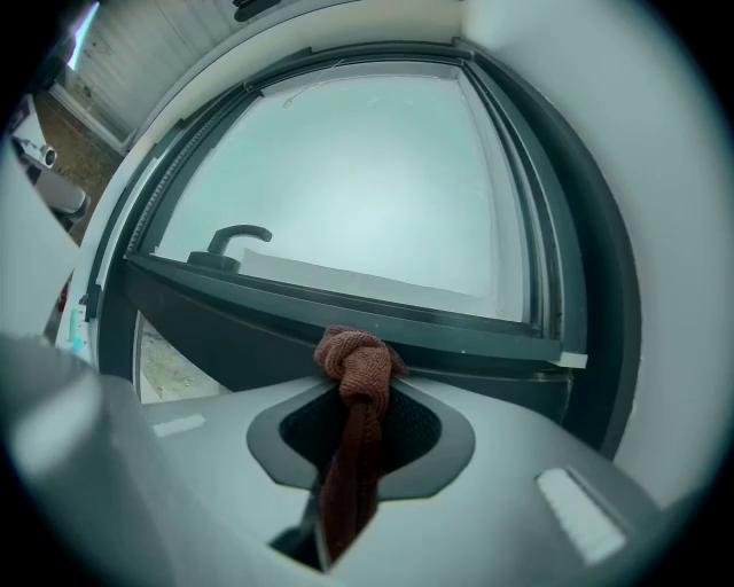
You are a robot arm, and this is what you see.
how much farther the spot at column 387, row 253 is than the spot at column 432, row 364: 10.1 centimeters
the spot at column 383, row 304 depth value: 12.7 centimeters
the spot at column 383, row 304 distance from the spot at column 387, row 253: 9.3 centimeters
the spot at column 426, row 211 to the spot at column 490, row 385 dist: 20.3 centimeters
